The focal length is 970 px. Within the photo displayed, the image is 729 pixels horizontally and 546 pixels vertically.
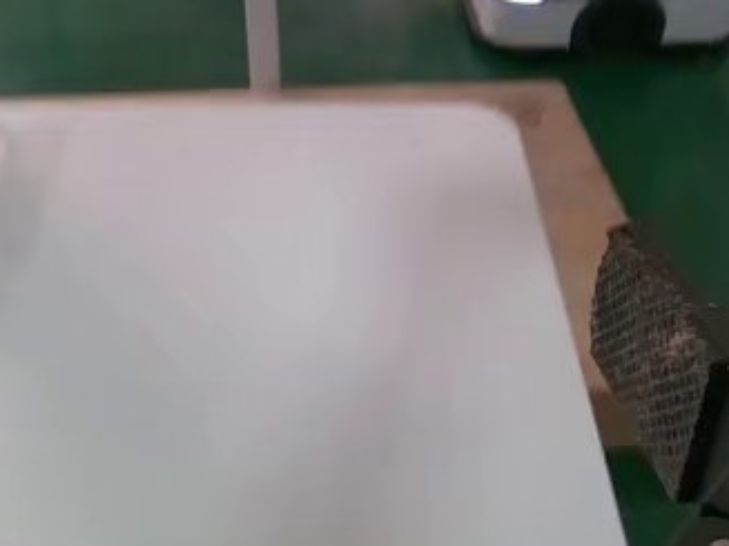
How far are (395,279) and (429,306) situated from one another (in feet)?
0.117

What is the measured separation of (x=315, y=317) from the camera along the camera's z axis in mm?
723

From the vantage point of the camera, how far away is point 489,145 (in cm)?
90.1

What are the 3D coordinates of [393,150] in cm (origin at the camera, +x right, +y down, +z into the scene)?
(2.4, -11.1, 87.8)

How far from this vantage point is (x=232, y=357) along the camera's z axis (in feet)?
2.251

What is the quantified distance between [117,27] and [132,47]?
0.120 m

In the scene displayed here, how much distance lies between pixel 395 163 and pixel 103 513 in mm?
414

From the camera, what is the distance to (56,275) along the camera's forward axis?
0.724m

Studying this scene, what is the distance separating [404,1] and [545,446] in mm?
2167

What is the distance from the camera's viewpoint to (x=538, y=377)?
70.2 cm

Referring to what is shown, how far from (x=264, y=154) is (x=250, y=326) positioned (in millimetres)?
204

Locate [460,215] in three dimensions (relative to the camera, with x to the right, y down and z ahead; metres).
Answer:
(0.077, -0.049, 0.824)

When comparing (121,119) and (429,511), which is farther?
(121,119)

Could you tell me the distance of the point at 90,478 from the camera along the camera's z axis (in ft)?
1.976

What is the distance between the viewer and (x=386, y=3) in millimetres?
2628

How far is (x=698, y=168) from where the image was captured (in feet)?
6.658

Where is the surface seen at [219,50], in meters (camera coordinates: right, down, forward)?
(-0.396, -0.608, 2.588)

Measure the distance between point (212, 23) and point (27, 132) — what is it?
1.944 m

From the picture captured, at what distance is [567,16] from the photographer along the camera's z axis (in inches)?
87.80
